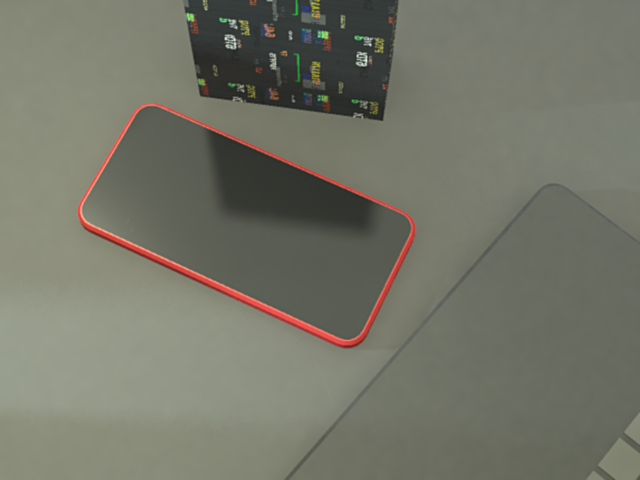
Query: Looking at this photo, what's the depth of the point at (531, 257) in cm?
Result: 61.4 centimeters
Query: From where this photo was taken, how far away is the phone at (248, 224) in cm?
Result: 62.4 centimeters
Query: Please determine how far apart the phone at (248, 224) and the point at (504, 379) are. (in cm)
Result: 13.7 centimeters
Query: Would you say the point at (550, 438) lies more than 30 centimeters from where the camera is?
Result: yes
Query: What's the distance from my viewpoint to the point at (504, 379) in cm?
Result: 59.3 centimeters
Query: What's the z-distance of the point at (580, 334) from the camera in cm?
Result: 60.0 centimeters
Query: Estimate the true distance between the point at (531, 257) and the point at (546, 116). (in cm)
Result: 8.0 centimeters
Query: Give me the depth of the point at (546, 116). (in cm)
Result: 65.3 centimeters
